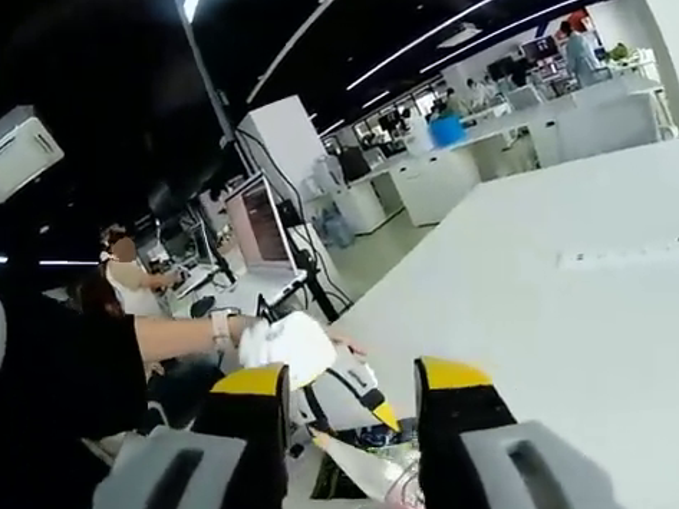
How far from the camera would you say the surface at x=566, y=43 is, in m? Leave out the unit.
2.20

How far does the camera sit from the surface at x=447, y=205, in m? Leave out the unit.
2.73

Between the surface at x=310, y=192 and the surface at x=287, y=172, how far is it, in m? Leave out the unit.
0.46

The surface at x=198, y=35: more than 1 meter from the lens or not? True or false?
True

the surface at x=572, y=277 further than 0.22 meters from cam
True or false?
True

